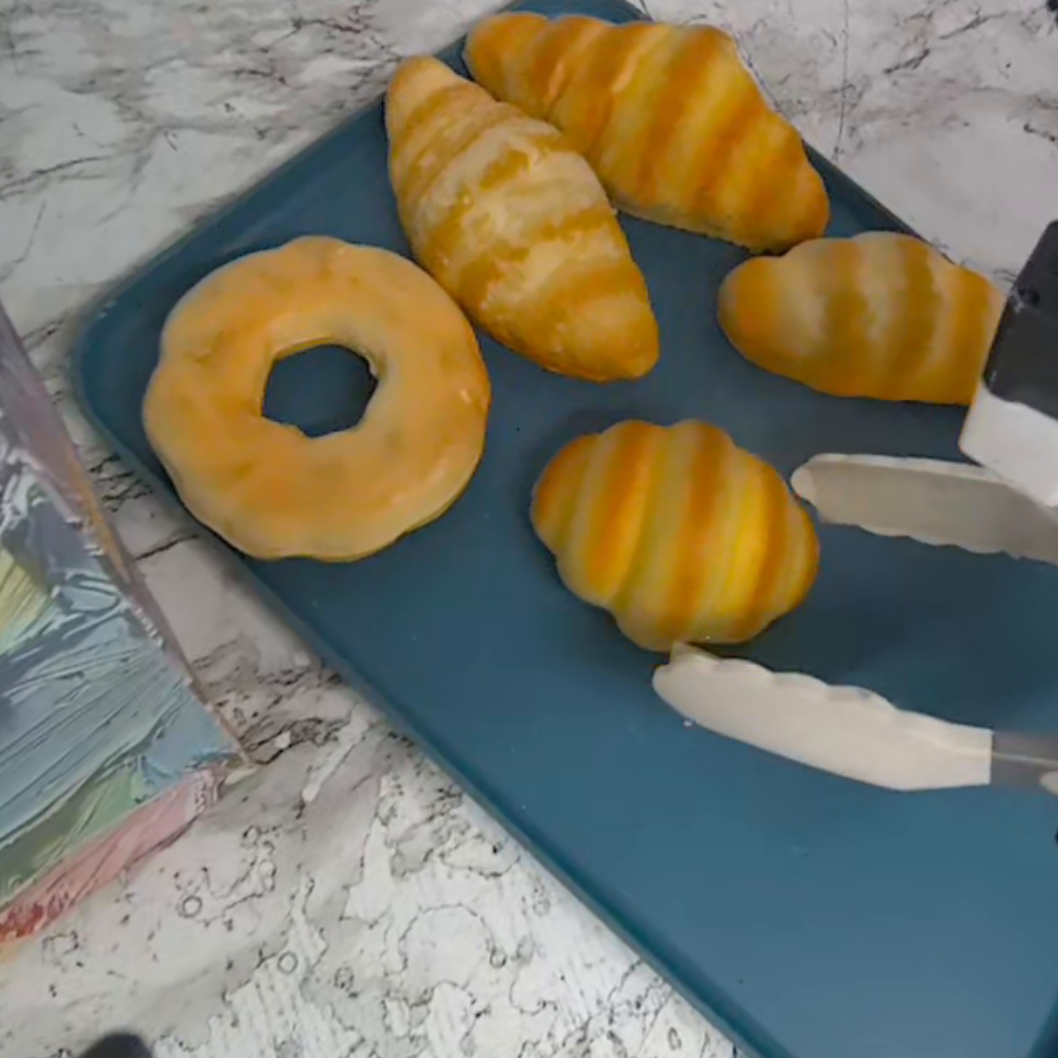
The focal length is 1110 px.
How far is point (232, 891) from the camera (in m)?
0.312
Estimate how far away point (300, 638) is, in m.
0.345
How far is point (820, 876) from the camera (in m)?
0.345
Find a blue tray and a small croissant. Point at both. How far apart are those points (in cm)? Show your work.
Blue tray: at (772, 908), depth ~ 33.9 cm
Small croissant: at (673, 533), depth ~ 33.9 cm
Offset in the image plane ~ 11.1 cm
Depth offset = 33.9 - 33.9 = 0.0 cm
Straight-line distance = sqrt(offset in the image plane**2 + depth offset**2) = sqrt(11.1**2 + 0.0**2) = 11.1 cm
